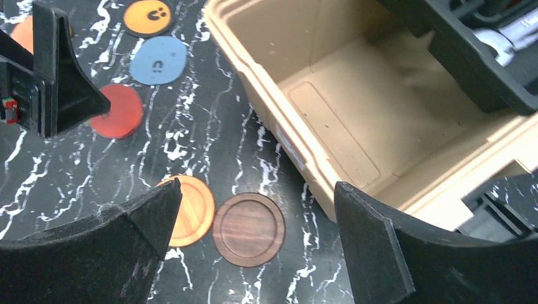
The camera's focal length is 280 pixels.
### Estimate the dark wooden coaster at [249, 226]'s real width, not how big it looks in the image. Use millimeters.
It measures about 89 millimeters.

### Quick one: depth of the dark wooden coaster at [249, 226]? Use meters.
Roughly 0.338 meters from the viewpoint.

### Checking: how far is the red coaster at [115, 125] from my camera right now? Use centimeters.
Approximately 38.5 centimeters.

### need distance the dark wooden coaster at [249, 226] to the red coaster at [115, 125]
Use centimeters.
The distance is about 23.7 centimeters.

